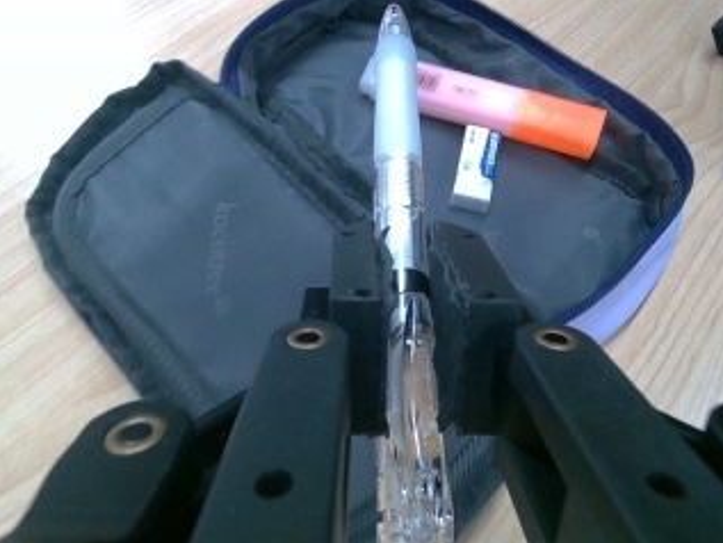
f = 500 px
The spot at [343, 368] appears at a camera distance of 7.1 centimeters.
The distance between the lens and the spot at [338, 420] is 6.1 centimeters.
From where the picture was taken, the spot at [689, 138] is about 26.4 centimeters away.
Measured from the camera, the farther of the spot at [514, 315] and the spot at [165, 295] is the spot at [165, 295].
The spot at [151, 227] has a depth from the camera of 19.9 centimeters.
